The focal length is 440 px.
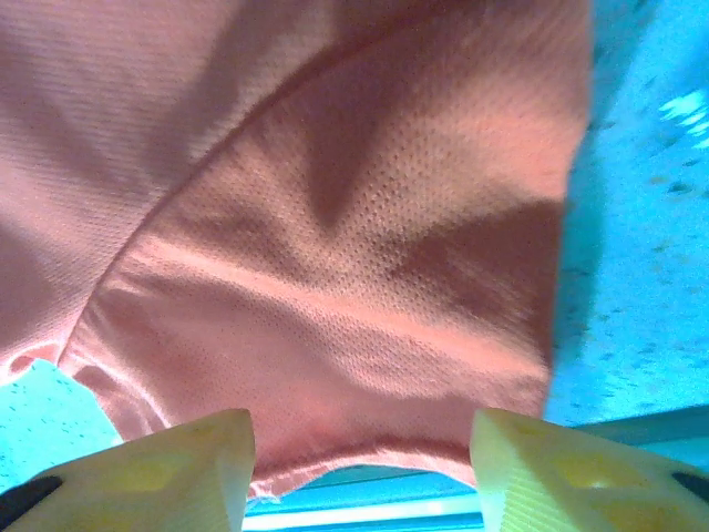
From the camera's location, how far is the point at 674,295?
86mm

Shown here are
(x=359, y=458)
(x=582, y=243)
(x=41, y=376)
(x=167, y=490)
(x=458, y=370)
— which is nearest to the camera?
(x=167, y=490)

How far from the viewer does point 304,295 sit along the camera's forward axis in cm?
10.1

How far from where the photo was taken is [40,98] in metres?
0.095

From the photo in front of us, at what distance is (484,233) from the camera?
8.6 cm

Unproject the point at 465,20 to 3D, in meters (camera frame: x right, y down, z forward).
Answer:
(0.017, -0.039, 0.067)

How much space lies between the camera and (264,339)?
0.385 ft

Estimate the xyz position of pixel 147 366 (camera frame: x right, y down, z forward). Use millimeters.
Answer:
(-61, 28, 127)

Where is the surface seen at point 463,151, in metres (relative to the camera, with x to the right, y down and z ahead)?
(0.019, -0.021, 0.077)

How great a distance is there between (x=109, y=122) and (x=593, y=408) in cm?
13.2

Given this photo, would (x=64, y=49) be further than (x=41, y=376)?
No

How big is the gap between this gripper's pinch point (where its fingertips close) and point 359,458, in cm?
4.2

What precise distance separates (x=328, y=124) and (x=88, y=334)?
9.9 cm

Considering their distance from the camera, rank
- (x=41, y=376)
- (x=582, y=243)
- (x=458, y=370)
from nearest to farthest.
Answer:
(x=582, y=243) → (x=458, y=370) → (x=41, y=376)

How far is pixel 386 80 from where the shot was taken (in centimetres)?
7.5

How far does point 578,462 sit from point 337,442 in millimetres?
78

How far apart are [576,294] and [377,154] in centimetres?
5.2

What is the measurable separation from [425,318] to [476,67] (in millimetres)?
51

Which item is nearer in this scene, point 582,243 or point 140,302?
point 582,243

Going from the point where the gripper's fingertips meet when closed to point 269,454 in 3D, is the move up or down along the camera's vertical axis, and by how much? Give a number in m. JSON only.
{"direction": "down", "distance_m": 0.023}

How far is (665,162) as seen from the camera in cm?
7.4

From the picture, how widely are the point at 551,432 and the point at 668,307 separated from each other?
0.038 metres

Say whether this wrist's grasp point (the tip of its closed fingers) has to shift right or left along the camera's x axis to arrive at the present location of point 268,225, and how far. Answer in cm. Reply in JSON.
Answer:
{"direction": "left", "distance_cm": 2.0}

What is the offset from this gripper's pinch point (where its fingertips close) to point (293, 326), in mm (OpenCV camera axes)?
(-18, -20, 19)

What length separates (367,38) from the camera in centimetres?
7.3

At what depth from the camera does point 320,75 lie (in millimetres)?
78

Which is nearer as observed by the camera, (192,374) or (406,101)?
(406,101)
